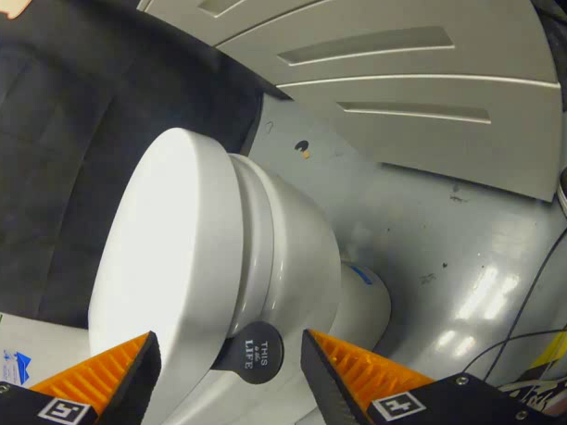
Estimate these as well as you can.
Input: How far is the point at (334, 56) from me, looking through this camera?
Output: 0.26 m from the camera.
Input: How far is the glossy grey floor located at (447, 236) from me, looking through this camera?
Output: 0.44 m from the camera.
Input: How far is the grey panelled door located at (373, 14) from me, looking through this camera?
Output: 0.17 m from the camera.
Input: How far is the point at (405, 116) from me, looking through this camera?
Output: 0.31 m from the camera.
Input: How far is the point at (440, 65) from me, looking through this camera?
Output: 0.19 m from the camera.
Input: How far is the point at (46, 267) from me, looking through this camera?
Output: 0.80 m from the camera.
